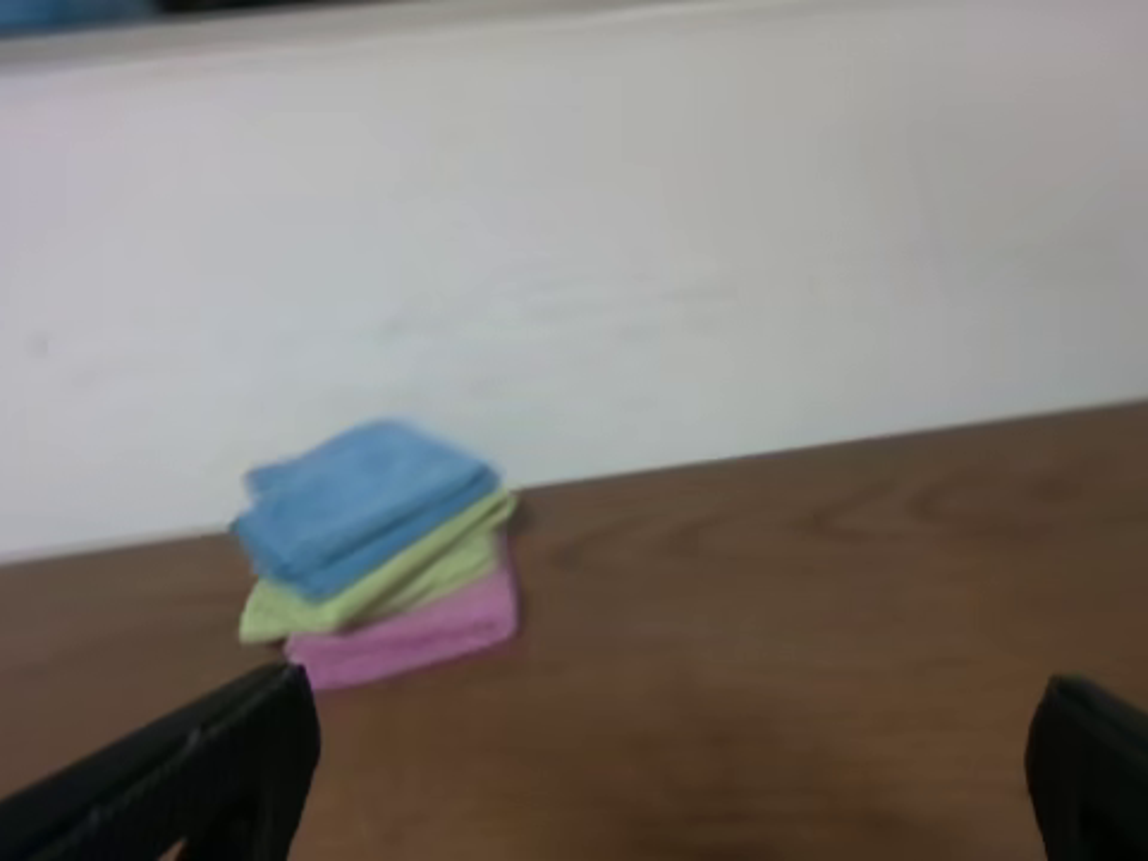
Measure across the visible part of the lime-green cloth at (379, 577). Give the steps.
Real size ≈ 18.3 cm
Endpoints: (239, 629), (494, 535)
Apparent size = √((494 - 239)² + (629 - 535)²) = 272 px
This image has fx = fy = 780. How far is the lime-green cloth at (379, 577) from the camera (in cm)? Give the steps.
Distance = focal length · real size / apparent size = 780 · 18.3 / 272 = 52.5 cm
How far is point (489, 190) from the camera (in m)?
0.61
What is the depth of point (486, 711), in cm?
49.9
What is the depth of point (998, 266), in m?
0.69
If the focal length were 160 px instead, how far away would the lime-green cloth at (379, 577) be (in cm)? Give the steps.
Distance = focal length · real size / apparent size = 160 · 18.3 / 272 = 10.8 cm
